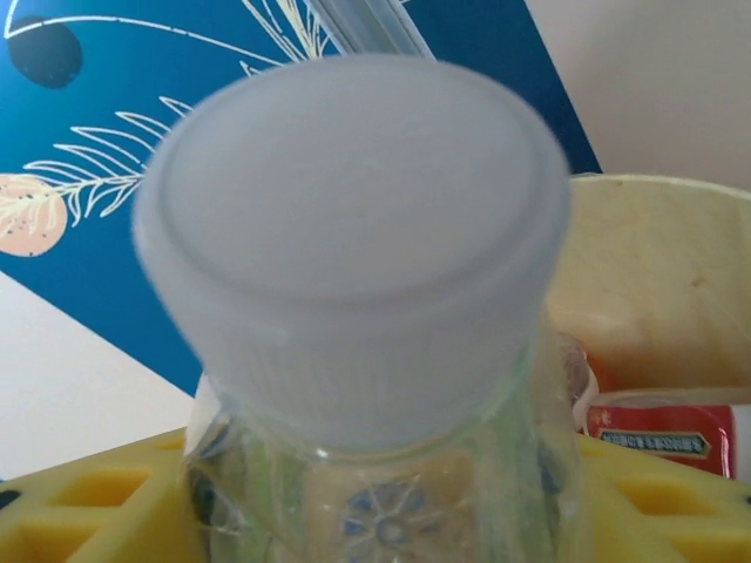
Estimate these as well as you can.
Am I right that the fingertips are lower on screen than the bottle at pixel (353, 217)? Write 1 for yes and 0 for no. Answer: 1.
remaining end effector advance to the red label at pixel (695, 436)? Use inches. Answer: For the fingertips to be even with the red label at pixel (695, 436), the arm must advance 2 in.
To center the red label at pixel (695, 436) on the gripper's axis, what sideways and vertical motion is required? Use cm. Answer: In the gripper's frame, pointing the fingers straight at the red label at pixel (695, 436) calls for a shift of 11 cm to the right and 5 cm down.
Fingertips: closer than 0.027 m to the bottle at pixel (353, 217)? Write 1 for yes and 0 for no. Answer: 0
